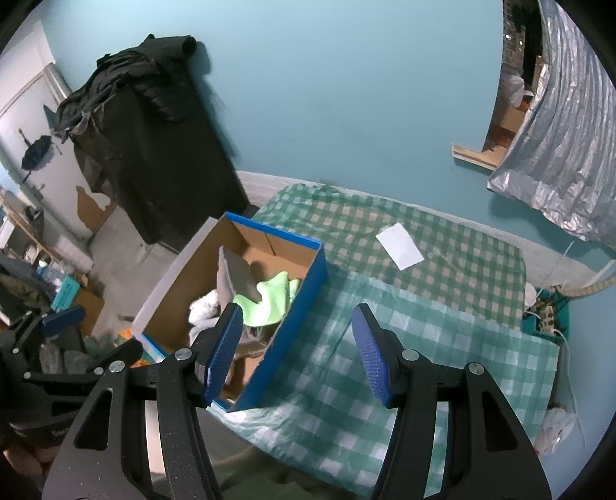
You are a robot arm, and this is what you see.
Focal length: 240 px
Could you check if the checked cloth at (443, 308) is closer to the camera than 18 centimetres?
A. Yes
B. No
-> B
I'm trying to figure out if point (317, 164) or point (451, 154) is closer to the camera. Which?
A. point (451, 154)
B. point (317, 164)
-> A
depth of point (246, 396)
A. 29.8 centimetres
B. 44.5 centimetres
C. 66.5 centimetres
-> A
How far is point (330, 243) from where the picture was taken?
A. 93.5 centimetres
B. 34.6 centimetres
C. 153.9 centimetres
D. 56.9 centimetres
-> A
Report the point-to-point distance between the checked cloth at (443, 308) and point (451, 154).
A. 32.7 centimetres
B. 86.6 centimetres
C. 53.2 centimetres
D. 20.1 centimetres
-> C
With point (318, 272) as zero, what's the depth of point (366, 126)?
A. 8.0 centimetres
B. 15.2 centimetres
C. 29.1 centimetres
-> C
